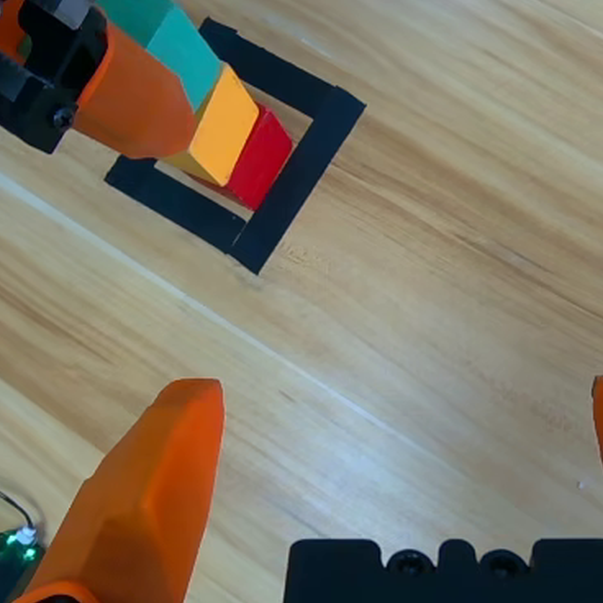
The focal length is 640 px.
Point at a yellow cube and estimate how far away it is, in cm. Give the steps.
Pixel: (228, 113)
Edges: (193, 176), (246, 89)
Size in the image = √((246 - 193)² + (176 - 89)²) = 102 px
Physical size ≈ 4.3 cm
Distance = focal length · physical size / size in the image = 640 · 4.3 / 102 = 27.0 cm
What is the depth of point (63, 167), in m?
0.345
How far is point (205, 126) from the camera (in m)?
0.252
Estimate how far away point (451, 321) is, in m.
0.311
